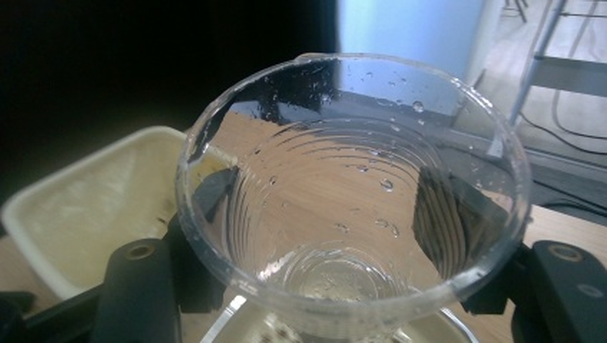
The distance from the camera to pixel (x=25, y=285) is 36.0 centimeters.
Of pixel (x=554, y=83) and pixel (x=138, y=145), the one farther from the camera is pixel (x=554, y=83).
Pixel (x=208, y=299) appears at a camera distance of 7.4 centimeters.
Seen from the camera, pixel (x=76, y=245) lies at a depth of 27.8 centimeters.
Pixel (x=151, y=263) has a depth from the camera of 6.3 centimeters.
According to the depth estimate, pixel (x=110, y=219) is 30.8 centimeters from the camera.
